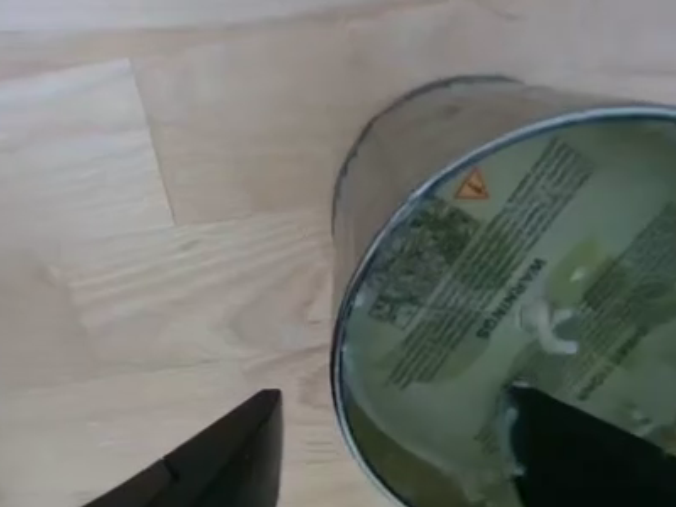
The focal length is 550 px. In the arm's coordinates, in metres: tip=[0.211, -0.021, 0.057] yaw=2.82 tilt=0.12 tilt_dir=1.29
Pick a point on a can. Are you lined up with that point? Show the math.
Can: at (590, 250)
Going straight down, the gripper lands at: (387, 405)
Error right in the image ≈ 0.036 m
Error up in the image ≈ 0.030 m
Image right, in the arm's axes = (cos(yaw), sin(yaw)) = (cos(2.82), sin(2.82)) = (-0.949, 0.316)
Image up, in the arm's axes = (-sin(yaw), cos(yaw)) = (-0.316, -0.949)
Move = error right × image right + error up × image up = 0.036 × (-0.949, 0.316) + 0.030 × (-0.316, -0.949) = (-0.044, -0.017) m
New position = tip + move = (0.211, -0.021) + (-0.044, -0.017) = (0.167, -0.038) m
Length of the move = √((-0.044)² + (-0.017)²) = 0.047 m
Lined up (within 0.02 m)? 0.047 ≥ 0.02, so no
